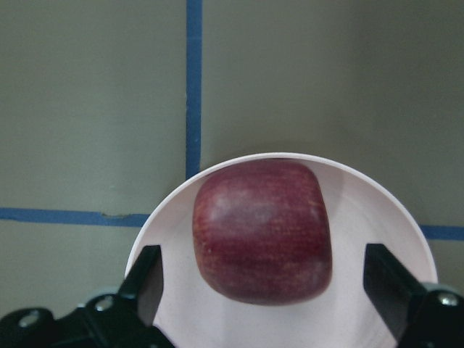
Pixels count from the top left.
1. From the camera, how far is the apple? [mm] Number only.
149
2. Estimate how far the plate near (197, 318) sits to the left or right of the gripper tips. [mm] Number only. Positive means right.
-41
3. how far should the hand go to the side and up or down to be in front of the apple
[mm] Number only. Use signs: + is right and down.
[-2, -17]
